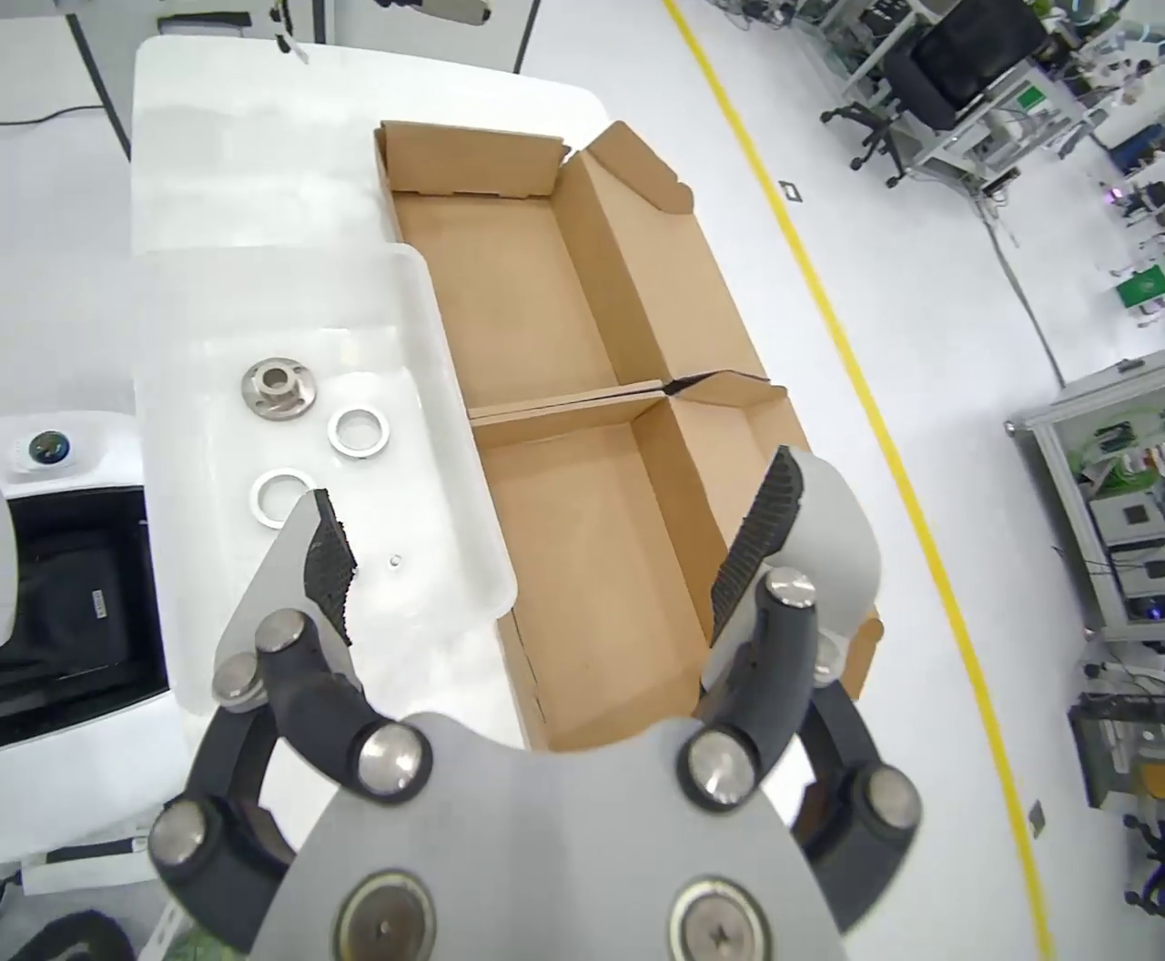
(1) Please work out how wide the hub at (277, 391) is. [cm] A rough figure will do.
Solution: around 5 centimeters
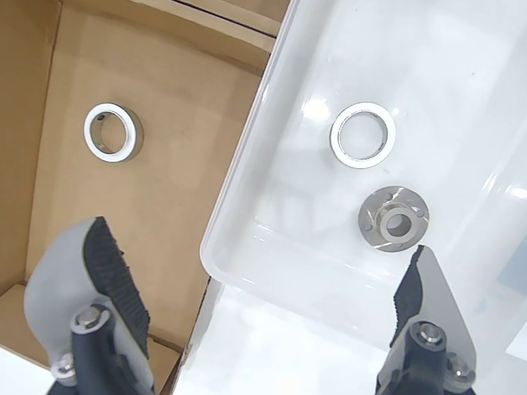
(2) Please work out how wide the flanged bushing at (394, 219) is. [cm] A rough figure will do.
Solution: around 6 centimeters
